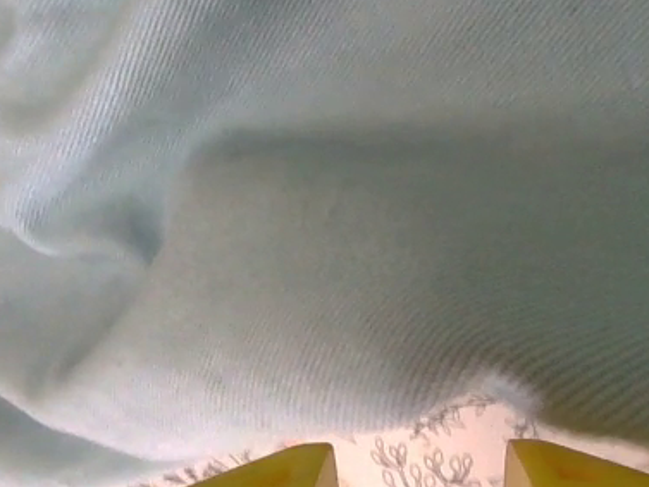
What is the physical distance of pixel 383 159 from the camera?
0.535 ft

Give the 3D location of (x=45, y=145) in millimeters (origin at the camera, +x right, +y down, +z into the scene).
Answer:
(-73, -26, 187)

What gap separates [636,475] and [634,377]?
3.5 centimetres

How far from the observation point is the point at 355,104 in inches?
6.77

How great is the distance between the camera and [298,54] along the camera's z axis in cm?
17.1

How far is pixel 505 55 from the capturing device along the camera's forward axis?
14.8 cm

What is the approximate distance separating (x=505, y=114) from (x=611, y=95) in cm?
2.5

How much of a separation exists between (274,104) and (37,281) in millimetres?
147

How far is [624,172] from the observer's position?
0.446 feet

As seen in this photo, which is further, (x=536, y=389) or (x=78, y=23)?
(x=78, y=23)

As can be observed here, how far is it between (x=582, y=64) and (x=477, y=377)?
7.2 centimetres

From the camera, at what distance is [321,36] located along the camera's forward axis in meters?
0.168

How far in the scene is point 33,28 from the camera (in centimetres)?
18.2

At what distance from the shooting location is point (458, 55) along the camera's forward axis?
155mm

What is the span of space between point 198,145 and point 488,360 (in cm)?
10.5

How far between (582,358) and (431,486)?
0.361ft

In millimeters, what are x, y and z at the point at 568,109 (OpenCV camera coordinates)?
(55, -30, 144)

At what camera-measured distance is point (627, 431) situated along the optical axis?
0.106m

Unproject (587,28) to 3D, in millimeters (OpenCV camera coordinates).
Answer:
(56, -46, 136)
